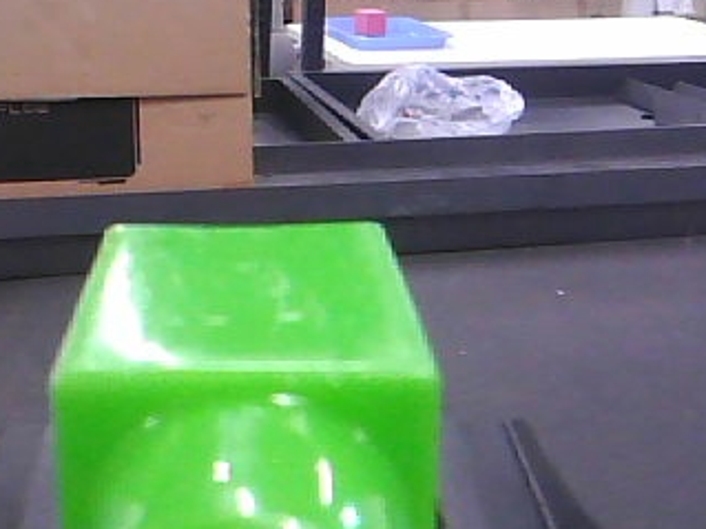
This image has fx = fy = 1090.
How far does the camera sit from the green block @ 248,324? Roughly is fine. Tell me briefly. 9 centimetres.
